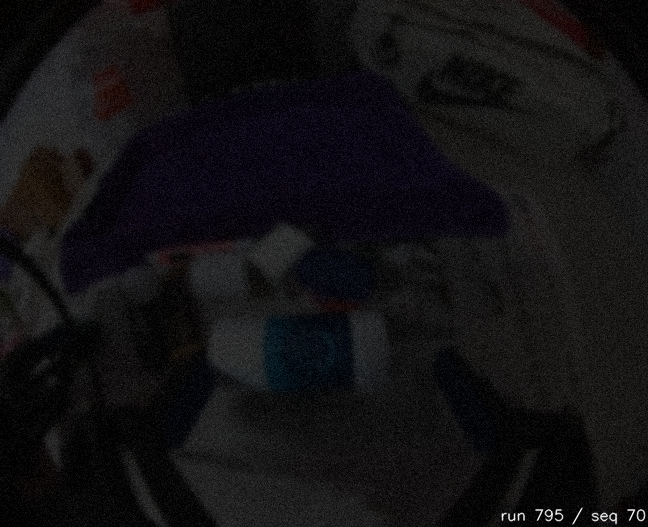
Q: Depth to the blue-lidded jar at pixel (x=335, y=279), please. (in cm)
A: 11.0
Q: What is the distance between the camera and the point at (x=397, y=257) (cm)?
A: 14.9
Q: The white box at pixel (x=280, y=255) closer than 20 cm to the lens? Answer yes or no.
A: yes
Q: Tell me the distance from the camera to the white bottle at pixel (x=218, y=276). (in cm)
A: 12.1
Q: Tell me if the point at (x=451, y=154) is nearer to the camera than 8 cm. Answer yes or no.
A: no
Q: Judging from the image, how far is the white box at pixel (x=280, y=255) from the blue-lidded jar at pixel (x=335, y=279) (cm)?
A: 3.3
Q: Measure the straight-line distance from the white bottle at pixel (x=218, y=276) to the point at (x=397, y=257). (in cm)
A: 10.4
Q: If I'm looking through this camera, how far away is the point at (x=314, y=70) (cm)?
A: 27.7
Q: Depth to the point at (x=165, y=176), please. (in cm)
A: 20.7
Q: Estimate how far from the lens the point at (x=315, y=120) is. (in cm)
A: 23.2
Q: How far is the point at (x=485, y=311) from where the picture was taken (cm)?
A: 12.6
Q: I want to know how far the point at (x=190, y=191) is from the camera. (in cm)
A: 18.9
